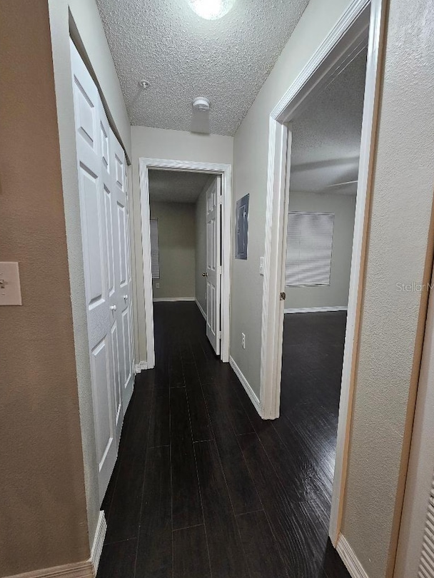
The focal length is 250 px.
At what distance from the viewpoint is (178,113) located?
2.14 meters

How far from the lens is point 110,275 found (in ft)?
4.95

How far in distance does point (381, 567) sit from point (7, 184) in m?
1.77

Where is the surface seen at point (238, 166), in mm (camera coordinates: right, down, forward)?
(217, -1208, 2405)

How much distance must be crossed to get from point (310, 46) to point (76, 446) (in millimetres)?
2049

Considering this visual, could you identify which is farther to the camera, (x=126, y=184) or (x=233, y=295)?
(x=233, y=295)

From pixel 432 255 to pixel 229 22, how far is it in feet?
5.08

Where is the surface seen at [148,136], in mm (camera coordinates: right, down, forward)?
(-669, -1488, 2391)

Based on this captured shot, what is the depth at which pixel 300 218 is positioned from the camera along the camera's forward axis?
4.71 meters

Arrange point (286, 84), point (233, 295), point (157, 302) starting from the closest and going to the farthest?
point (286, 84)
point (233, 295)
point (157, 302)

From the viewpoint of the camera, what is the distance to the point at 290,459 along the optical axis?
1.56 metres

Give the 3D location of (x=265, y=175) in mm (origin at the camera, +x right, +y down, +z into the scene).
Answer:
(358, -832, 1778)

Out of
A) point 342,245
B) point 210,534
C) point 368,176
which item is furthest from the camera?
point 342,245

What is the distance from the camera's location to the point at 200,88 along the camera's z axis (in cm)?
181

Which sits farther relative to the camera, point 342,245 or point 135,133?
point 342,245

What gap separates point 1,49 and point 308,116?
217cm

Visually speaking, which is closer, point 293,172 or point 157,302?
point 293,172

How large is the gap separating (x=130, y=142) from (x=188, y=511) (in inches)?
112

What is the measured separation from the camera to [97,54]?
1.22 m

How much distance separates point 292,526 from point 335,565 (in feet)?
0.65

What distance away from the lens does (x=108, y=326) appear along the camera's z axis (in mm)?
1381

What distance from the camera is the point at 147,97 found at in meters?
1.93

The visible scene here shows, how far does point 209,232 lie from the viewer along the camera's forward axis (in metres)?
3.33
